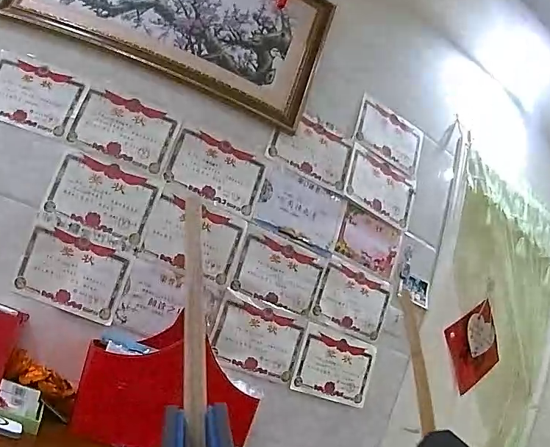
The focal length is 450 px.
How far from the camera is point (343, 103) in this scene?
4.823ft

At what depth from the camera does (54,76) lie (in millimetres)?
1093

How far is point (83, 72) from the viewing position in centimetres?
112.8

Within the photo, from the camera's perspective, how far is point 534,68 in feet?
6.508

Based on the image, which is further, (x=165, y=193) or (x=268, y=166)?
(x=268, y=166)

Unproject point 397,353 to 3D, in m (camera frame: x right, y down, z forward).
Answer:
(0.423, 0.418, 1.443)

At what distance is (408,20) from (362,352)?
4.327 feet

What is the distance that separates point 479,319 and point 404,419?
2.001ft

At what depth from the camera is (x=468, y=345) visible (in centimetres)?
175.7

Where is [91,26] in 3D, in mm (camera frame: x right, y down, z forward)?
(-489, -590, 1142)

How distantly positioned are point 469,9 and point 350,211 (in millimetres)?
1297

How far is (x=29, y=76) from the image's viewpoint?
1.063 metres

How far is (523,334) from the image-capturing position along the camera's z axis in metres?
1.841

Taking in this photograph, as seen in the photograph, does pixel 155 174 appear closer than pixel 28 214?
No

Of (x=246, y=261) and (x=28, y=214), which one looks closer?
(x=28, y=214)

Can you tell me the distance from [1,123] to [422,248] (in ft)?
4.498

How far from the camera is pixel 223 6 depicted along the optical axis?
1325 mm

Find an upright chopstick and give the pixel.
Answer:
(195, 329)
